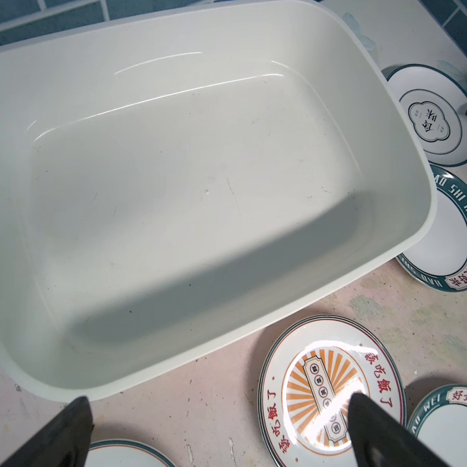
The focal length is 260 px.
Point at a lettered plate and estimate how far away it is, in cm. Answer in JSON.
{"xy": [434, 101], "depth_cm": 45.1}
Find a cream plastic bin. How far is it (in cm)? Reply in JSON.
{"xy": [183, 166], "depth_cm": 34.3}
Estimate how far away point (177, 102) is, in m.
0.360
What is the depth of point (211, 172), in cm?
34.8
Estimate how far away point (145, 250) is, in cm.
31.1
